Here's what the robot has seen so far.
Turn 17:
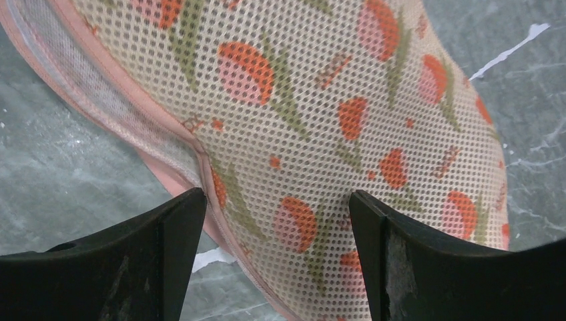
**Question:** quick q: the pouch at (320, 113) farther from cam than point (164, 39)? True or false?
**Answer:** true

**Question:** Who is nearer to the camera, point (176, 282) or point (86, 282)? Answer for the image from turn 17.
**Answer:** point (86, 282)

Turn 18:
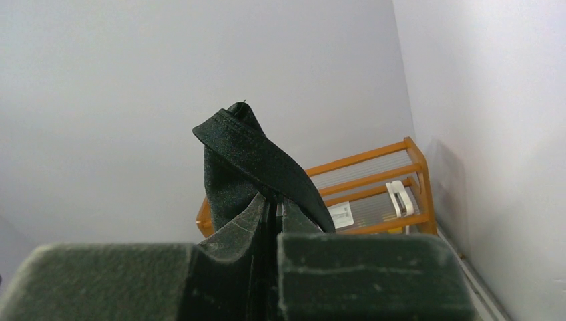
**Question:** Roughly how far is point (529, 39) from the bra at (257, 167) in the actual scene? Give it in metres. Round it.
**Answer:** around 0.36 m

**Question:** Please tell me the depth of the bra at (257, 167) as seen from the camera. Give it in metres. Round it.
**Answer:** around 0.13 m

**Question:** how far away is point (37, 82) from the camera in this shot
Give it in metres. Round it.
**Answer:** around 0.68 m

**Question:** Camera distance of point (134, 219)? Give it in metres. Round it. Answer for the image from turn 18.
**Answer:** around 0.87 m

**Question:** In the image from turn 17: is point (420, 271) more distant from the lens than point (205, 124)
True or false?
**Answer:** false

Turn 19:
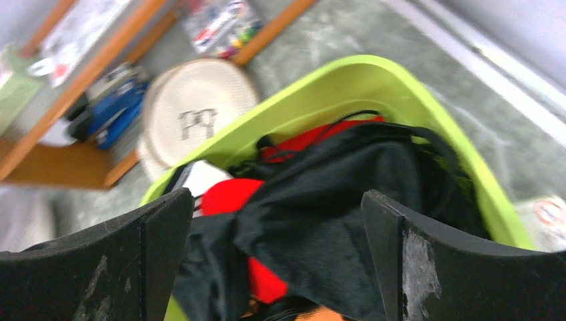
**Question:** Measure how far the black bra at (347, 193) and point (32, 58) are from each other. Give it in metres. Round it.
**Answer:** around 0.41 m

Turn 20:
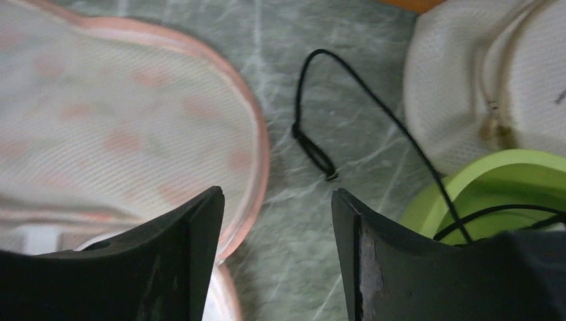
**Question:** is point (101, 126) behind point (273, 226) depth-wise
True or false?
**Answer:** false

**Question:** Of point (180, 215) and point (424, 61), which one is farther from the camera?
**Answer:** point (424, 61)

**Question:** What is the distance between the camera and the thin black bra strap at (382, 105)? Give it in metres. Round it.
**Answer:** around 0.24 m

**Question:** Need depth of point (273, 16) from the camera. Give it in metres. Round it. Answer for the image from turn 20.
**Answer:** around 0.24 m

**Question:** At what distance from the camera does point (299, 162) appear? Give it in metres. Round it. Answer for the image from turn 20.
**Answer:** around 0.24 m

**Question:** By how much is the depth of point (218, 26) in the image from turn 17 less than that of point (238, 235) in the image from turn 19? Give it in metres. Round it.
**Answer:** 0.11 m

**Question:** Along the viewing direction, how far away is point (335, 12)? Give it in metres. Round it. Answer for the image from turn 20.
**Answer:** around 0.24 m

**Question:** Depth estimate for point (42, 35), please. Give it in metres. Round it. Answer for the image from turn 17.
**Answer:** around 0.11 m

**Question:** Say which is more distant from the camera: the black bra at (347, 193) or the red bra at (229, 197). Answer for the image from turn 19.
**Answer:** the red bra

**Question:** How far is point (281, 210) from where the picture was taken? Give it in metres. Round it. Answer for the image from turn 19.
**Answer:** around 0.23 m

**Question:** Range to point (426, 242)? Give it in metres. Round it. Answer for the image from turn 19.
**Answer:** around 0.08 m

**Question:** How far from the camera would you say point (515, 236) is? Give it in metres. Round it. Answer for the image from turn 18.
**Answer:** around 0.46 m

